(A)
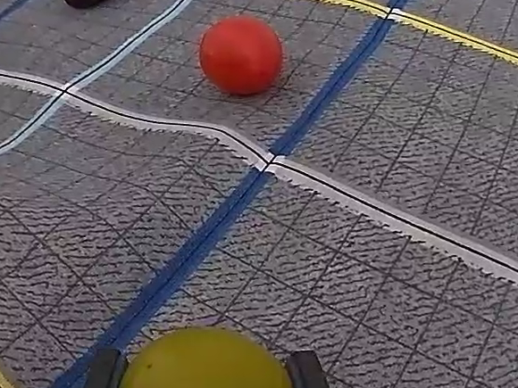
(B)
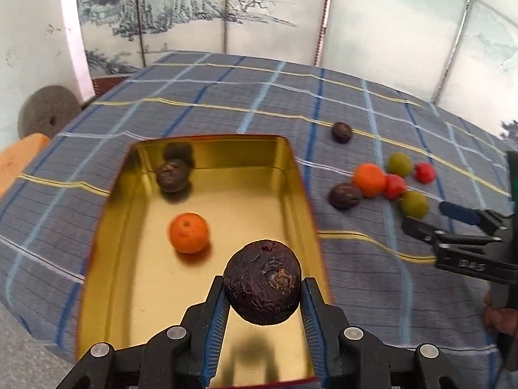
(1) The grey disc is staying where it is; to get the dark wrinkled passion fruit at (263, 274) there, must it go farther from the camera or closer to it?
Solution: farther
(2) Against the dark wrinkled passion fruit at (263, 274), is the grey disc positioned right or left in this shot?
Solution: left
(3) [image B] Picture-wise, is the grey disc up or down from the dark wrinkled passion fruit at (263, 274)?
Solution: up
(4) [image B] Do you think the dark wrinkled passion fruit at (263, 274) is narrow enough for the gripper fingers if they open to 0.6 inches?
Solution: No.
